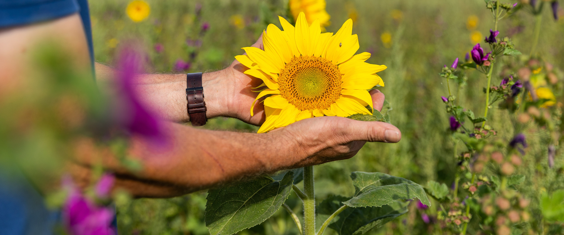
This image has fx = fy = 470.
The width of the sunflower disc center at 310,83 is 3.0 in.
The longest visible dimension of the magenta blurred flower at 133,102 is 2.2 in.
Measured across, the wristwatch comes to 0.9 in.
